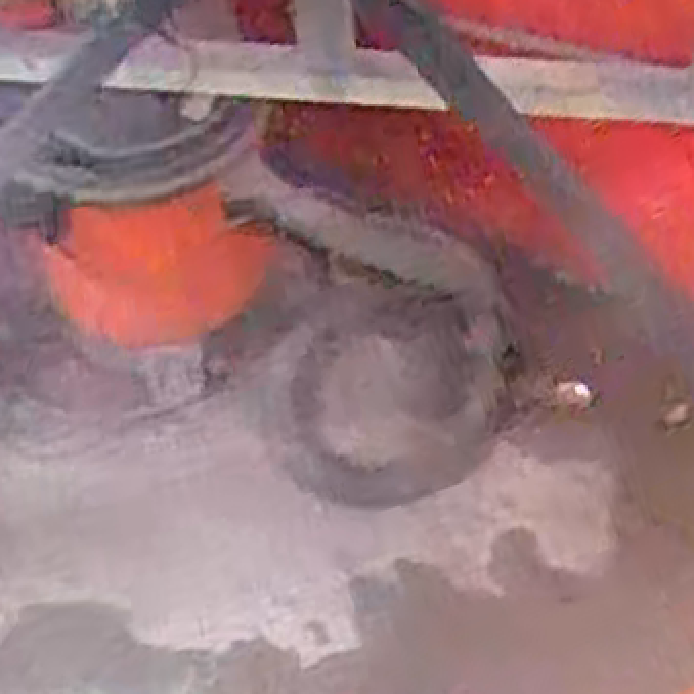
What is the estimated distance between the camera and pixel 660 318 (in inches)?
63.45

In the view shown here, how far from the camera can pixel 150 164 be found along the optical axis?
1.489 m

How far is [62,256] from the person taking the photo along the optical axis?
1.610 metres

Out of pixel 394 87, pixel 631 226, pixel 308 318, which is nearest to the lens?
pixel 394 87

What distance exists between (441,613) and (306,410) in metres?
0.272

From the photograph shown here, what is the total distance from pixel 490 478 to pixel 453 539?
8.3 centimetres

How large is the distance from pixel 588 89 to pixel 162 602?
0.726 meters

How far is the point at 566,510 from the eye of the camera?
161.1 cm

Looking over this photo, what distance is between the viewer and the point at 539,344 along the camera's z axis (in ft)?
5.363

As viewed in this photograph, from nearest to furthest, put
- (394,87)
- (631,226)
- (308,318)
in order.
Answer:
1. (394,87)
2. (631,226)
3. (308,318)

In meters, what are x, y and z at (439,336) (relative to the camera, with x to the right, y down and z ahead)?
(0.108, -0.012, 1.624)

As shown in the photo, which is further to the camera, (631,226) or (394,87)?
(631,226)

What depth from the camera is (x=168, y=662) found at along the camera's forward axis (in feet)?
4.971

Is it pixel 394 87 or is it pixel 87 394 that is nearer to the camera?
pixel 394 87

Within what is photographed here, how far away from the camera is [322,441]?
1614mm

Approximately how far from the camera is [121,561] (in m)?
1.659

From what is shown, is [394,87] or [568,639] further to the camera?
[568,639]

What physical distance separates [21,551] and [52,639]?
7.16 inches

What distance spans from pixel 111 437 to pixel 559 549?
566 millimetres

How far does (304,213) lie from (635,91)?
44.9cm

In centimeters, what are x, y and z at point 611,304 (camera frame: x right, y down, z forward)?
(31.0, -4.9, 161.3)

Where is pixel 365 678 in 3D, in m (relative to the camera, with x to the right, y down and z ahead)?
(0.022, 0.360, 1.572)

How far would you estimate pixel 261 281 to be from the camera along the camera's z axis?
169.8 cm
